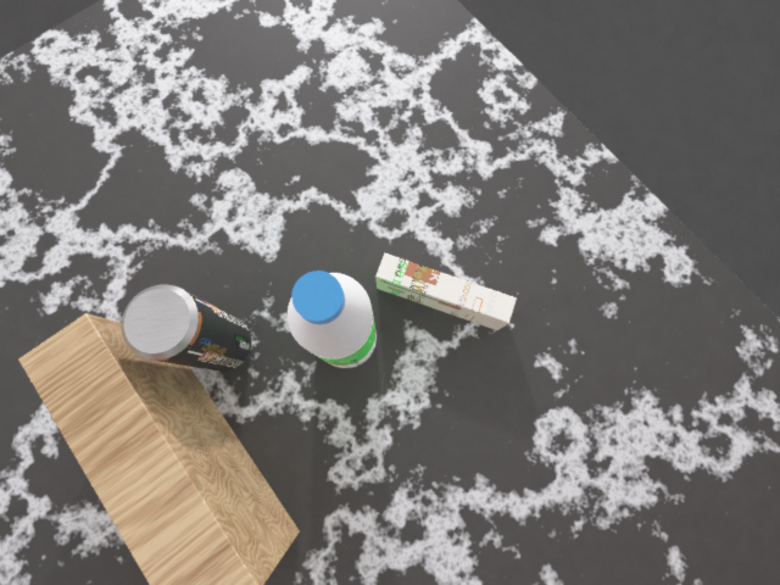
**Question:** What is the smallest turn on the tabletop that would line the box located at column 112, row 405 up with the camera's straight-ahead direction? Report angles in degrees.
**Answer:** About 38°.

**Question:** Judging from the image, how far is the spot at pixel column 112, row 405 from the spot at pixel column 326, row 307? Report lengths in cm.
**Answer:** About 16.8 cm.

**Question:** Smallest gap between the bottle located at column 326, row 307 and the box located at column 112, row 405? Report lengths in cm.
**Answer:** About 10.6 cm.

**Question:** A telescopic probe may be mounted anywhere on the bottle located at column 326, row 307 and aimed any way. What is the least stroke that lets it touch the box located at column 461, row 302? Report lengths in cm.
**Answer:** About 2.8 cm.

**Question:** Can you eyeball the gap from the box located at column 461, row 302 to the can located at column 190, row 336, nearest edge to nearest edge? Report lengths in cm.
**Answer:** About 13.0 cm.

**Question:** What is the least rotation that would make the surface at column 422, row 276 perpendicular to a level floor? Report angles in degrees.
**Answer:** About 90°.

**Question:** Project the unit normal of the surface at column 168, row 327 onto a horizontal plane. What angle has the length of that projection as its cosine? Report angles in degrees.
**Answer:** About 90°.

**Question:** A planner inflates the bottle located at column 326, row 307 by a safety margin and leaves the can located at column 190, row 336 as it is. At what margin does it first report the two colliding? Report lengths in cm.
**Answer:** About 6.1 cm.

